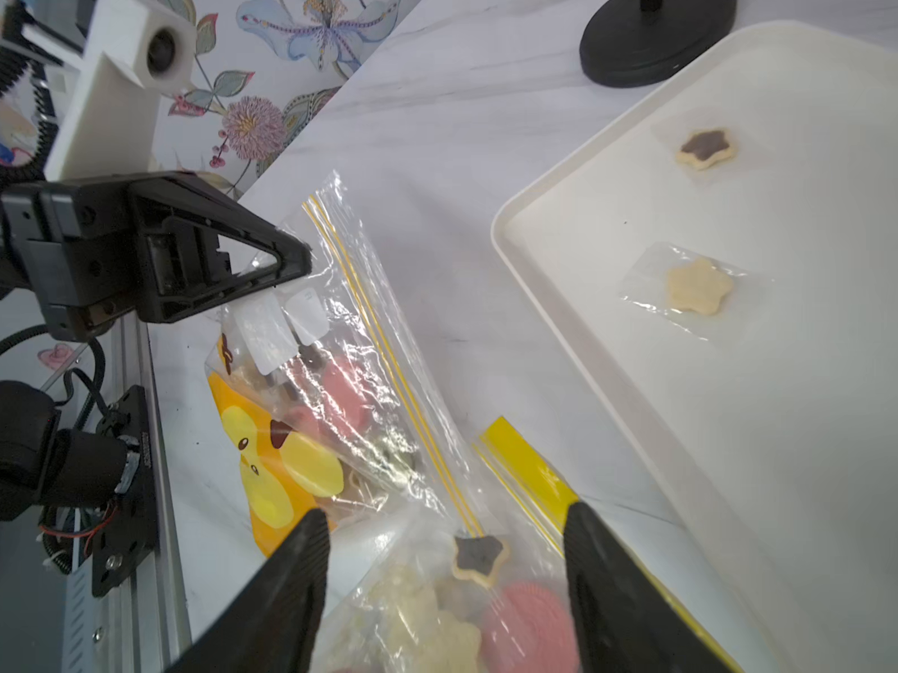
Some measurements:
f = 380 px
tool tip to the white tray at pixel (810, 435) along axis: 6.4 centimetres.
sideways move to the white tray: 15.9 centimetres to the right.
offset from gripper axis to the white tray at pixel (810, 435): 15.9 centimetres to the right, 2.6 centimetres down.
